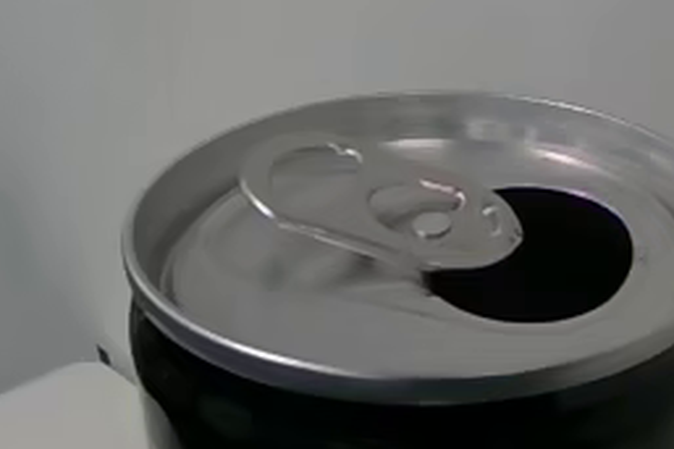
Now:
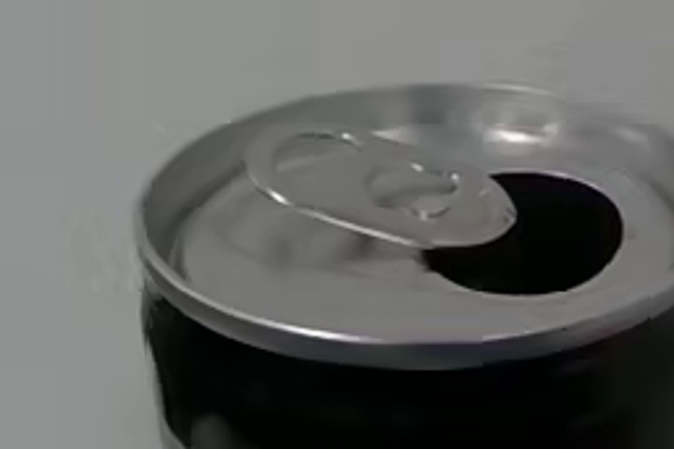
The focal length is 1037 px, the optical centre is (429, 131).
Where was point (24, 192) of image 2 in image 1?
[258, 42]
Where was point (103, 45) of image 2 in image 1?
out of view
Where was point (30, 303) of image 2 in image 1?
[256, 106]
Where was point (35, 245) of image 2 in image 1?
[261, 71]
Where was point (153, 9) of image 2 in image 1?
out of view
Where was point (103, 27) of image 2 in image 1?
out of view
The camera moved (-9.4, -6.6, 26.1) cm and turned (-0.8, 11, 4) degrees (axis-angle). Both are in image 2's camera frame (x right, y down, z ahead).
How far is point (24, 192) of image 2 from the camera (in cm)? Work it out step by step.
In image 1: (258, 42)
Lens distortion: small
Without the rotation = (258, 42) rotated by (0.8, -11, -4) degrees = (37, 42)
Disparity in y = 42 − 192 = -150 px
Pixels from centre = 42 − 131 = -89 px
Depth = (focal length × move down − pixels from centre × move ahead) ÷ disparity = (1037 × (-6.6) − (-89) × 26.1) ÷ (-150) = (-6844.2 − (-2322.9)) ÷ (-150) = -4521.3 ÷ (-150) = 30.1 cm
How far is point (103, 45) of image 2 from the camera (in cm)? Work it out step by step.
In image 1: out of view, so can't triangulate
Depth ≈ 25.5 cm
